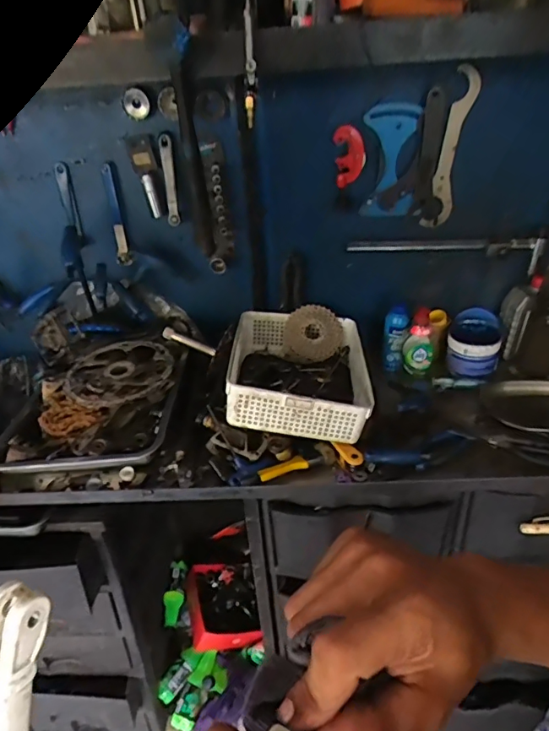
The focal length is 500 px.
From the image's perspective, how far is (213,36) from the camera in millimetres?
666

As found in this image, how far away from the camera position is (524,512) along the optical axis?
83.5cm

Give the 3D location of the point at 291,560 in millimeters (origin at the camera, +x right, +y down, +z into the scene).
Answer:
(32, 358, 912)

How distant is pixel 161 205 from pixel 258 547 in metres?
0.662

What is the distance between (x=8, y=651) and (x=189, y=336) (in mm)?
825

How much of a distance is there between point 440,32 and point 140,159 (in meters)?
0.532

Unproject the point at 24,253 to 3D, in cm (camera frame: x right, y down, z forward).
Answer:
(-51.8, -23.2, 103.0)

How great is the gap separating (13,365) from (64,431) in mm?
353

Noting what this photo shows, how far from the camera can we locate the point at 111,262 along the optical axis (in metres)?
1.022

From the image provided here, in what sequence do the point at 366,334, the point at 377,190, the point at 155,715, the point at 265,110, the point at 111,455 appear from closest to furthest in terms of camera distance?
the point at 111,455, the point at 265,110, the point at 377,190, the point at 366,334, the point at 155,715

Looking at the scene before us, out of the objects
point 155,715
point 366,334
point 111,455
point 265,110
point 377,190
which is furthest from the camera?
point 155,715

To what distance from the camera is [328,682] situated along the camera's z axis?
0.208 meters

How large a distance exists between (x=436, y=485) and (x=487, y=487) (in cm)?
8.1

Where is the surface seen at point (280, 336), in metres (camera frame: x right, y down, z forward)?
(0.014, -0.063, 1.072)

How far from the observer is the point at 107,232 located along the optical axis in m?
0.985

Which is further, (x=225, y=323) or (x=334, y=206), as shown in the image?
(x=225, y=323)

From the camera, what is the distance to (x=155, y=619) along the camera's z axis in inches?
50.49

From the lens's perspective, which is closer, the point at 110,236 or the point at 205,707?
the point at 110,236

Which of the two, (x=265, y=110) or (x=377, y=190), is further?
(x=377, y=190)

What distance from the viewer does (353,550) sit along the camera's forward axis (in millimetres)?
273

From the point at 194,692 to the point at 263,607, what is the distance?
1.337 ft

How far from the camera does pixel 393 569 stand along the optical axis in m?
0.245

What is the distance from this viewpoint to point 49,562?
2.817ft
